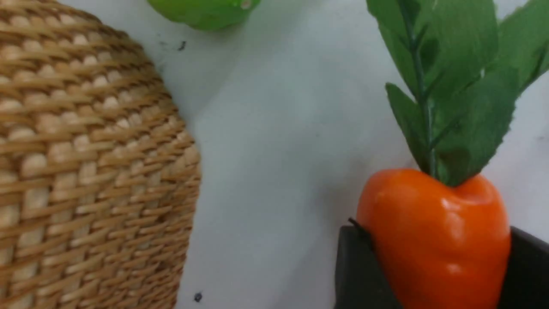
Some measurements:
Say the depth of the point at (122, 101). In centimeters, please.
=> 12.5 centimeters from the camera.
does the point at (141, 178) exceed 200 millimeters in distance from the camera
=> No.
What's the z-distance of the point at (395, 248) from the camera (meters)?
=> 0.094 meters from the camera.
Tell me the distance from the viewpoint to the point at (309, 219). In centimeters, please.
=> I'd say 14.3 centimeters.
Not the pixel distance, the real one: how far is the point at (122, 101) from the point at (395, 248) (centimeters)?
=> I'd say 9.4 centimeters.
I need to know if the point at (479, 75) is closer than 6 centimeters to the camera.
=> No.
